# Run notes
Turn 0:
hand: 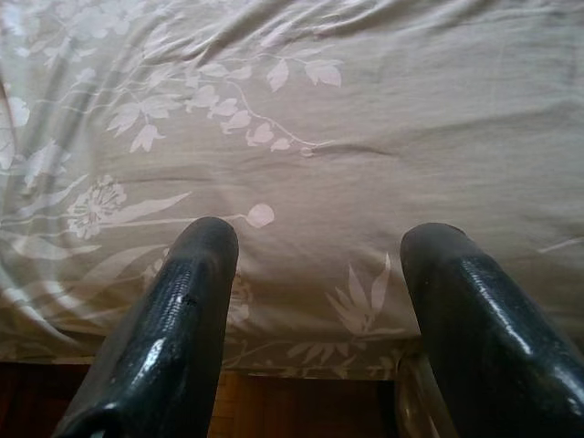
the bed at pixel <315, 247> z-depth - 27.4 centimetres
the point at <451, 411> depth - 7.6 centimetres
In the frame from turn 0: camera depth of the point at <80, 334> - 31.9 centimetres
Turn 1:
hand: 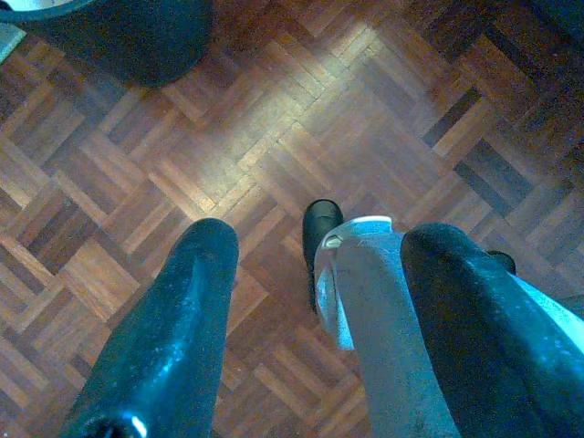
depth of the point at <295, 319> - 65.3 centimetres
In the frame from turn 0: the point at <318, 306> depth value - 27.5 centimetres
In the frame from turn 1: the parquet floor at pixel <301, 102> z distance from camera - 64.0 centimetres
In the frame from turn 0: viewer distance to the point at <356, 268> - 26.7 centimetres
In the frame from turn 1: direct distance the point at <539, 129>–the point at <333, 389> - 58.4 centimetres
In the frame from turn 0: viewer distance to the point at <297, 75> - 34.5 centimetres
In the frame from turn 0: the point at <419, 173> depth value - 28.0 centimetres
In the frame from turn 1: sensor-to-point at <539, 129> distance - 63.8 centimetres
